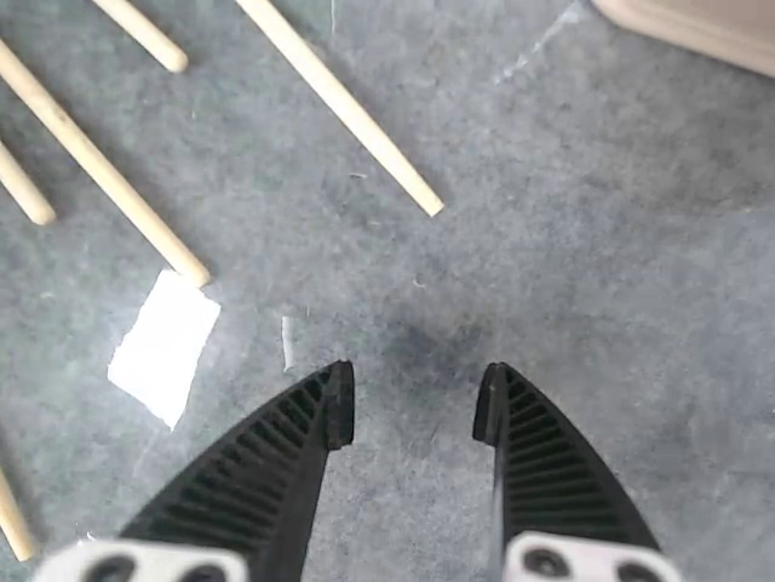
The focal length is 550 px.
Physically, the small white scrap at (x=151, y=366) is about 0.03 m in length.
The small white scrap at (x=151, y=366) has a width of 0.02 m.
